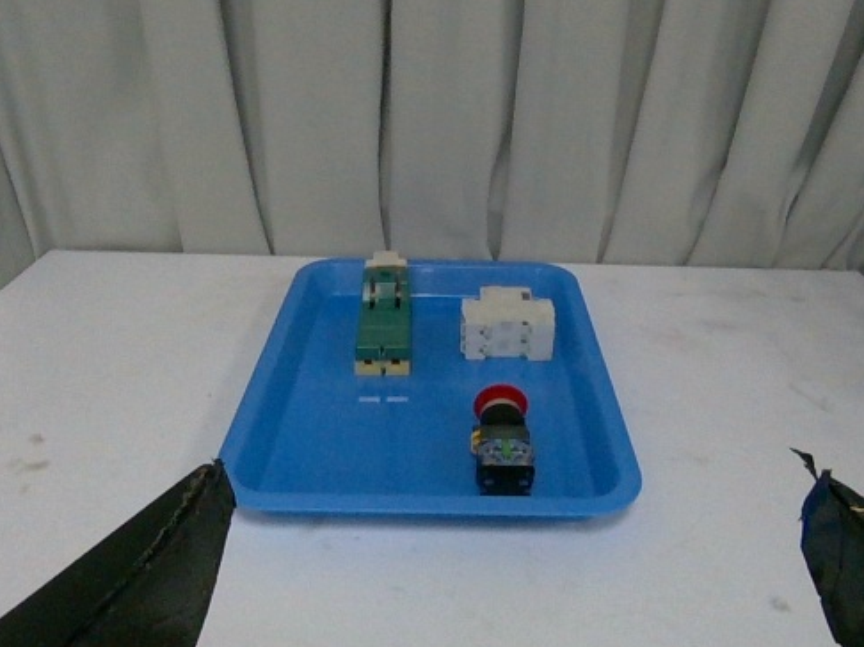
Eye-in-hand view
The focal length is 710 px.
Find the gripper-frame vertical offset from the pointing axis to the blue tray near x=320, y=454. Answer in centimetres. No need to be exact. 26 cm down
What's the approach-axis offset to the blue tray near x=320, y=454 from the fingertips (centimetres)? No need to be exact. approximately 31 cm
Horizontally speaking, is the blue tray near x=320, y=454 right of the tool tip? no
